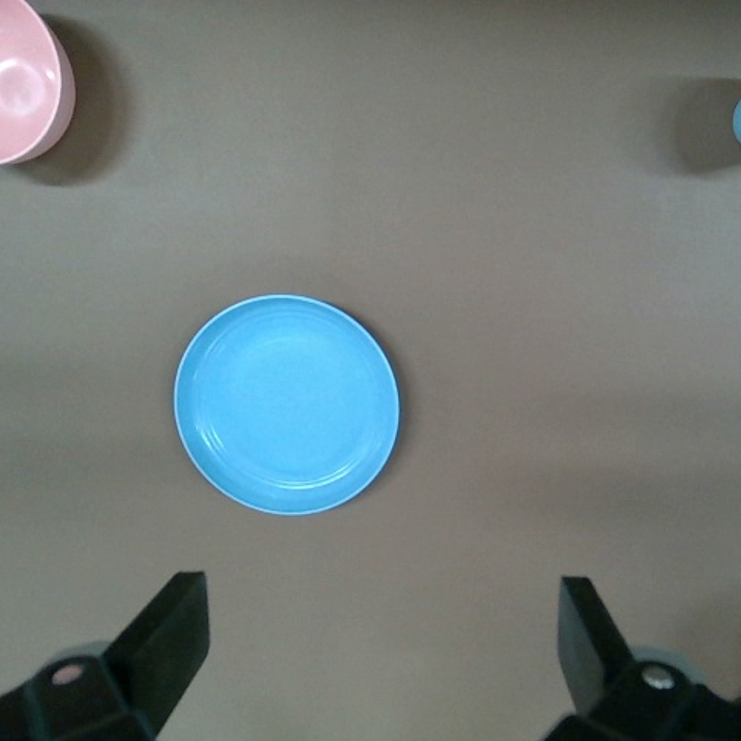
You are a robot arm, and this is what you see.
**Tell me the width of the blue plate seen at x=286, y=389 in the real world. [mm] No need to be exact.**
199 millimetres

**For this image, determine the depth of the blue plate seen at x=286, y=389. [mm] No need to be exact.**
540 millimetres

